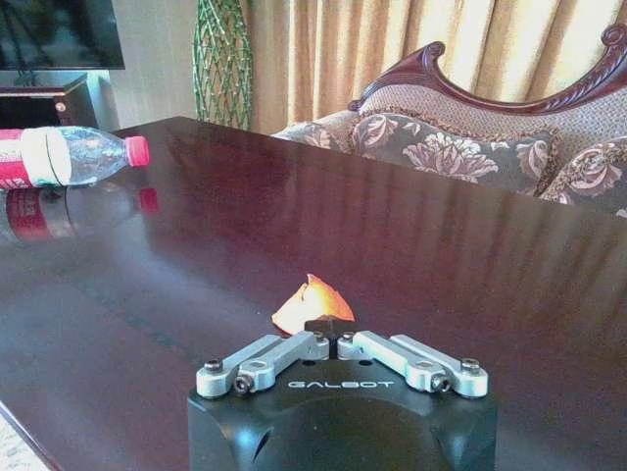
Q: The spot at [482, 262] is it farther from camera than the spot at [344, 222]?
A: no
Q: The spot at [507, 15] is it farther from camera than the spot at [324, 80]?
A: no
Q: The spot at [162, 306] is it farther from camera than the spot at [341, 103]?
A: no
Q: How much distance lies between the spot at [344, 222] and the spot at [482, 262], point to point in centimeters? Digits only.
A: 12
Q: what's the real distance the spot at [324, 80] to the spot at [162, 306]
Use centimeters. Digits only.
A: 228
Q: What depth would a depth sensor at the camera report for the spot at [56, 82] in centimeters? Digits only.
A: 215
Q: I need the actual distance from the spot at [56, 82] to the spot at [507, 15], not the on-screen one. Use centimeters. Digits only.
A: 239
